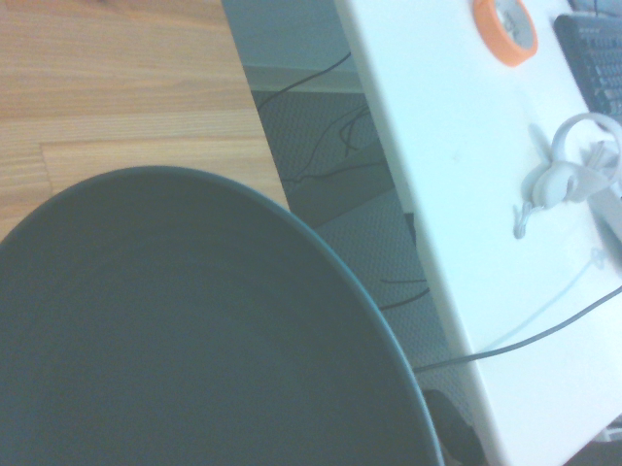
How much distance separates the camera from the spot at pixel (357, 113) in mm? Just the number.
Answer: 1824
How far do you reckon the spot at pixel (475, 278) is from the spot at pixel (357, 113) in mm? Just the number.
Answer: 1305
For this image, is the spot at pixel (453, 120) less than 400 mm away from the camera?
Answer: No
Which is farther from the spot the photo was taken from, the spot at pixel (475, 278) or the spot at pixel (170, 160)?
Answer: spot at pixel (475, 278)
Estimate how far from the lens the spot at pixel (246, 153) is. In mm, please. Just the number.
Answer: 481
